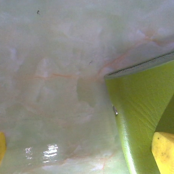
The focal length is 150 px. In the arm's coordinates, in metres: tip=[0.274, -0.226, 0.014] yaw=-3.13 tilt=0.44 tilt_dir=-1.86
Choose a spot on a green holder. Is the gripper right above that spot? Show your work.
Green holder: pixel (144, 102)
Spot straight below the gripper: (77, 127)
Gap right in the image ≈ 0.035 m
Gap up in the image ≈ 0.021 m
Image right, in the arm's axes = (cos(yaw), sin(yaw)) = (cos(-3.13), sin(-3.13)) = (-1.000, -0.012)
Image up, in the arm's axes = (-sin(yaw), cos(yaw)) = (0.012, -1.000)
Move = gap right × image right + gap up × image up = 0.035 × (-1.000, -0.012) + 0.021 × (0.012, -1.000) = (-0.035, -0.021) m
Goal = tip + move = (0.274, -0.226) + (-0.035, -0.021) = (0.239, -0.247) m
Length of the move = √((-0.035)² + (-0.021)²) = 0.041 m
Lined up (within 0.02 m)? 0.041 ≥ 0.02, so no
